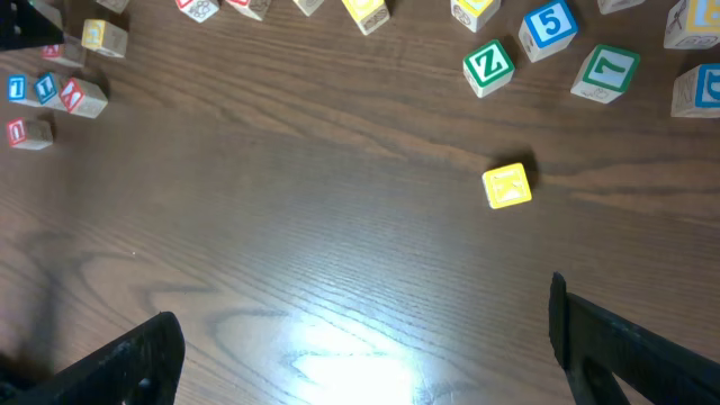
Q: Gust hitting the cube at (509, 192) on its outward-facing side: would it move left or right in the photo?
A) left
B) right
A: A)
Q: Gripper's trailing side when heading for the block at (611, 63), camera view: left or right?
A) right
B) left
A: B)
Q: From the camera's view, which side of the cube at (509, 192), right or left, is nearer to the gripper?
A) right
B) left
A: B)
